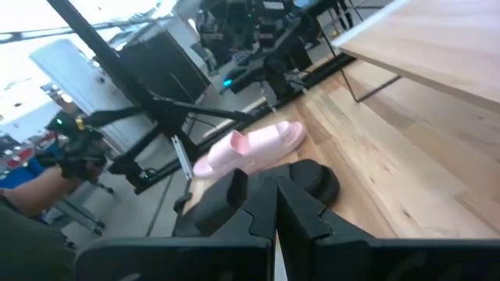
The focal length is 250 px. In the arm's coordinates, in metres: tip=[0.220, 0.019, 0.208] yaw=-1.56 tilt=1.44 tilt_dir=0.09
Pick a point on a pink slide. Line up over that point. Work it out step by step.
Pink slide: at (251, 151)
Going straight down, the gripper lands: below the image
Offset right in the image ≈ -0.123 m
Offset up in the image ≈ 0.388 m
Image right, in the arm's axes = (cos(yaw), sin(yaw)) = (cos(-1.56), sin(-1.56)) = (0.011, -1.000)
Image up, in the arm's axes = (-sin(yaw), cos(yaw)) = (1.000, 0.011)
Move = offset right * image right + offset up * image up = -0.123 * (0.011, -1.000) + 0.388 * (1.000, 0.011) = (0.387, 0.127) m
New position = tip + move = (0.220, 0.019) + (0.387, 0.127) = (0.607, 0.146) m
Length of the move = sqrt(0.387^2 + 0.127^2) = 0.407 m
Already lined up (within 0.02 m)? 0.407 >= 0.02, so no
